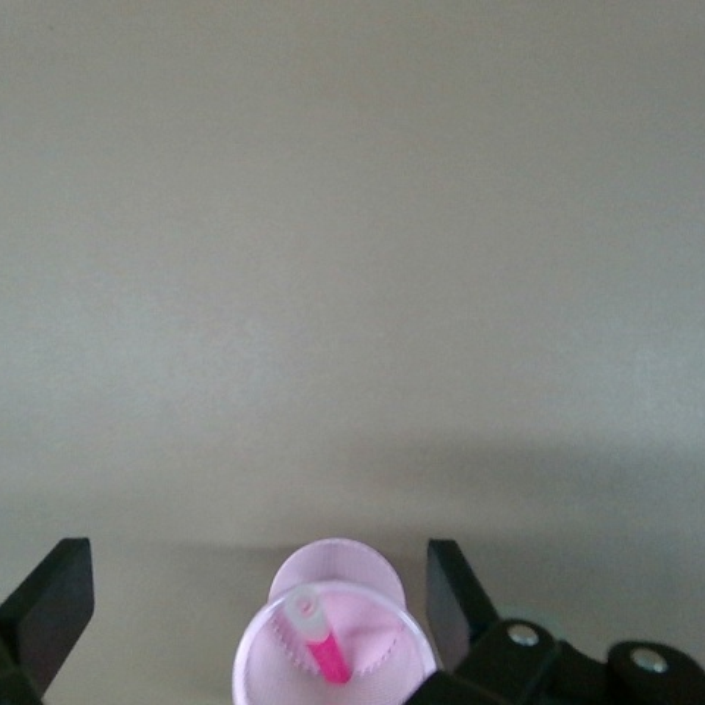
(1) Along the direction of approach, how far does the cup at (387, 655) lie ahead of the tips?
Options: 6 cm | 15 cm | 9 cm | 4 cm
Solution: 15 cm
(2) I need to line up with the cup at (387, 655). How far sideways?
Options: right 6 cm | left 6 cm
Solution: right 6 cm
(3) According to the camera on the gripper, do we move up or down to point at the cup at (387, 655)?
Options: up | down
Solution: down
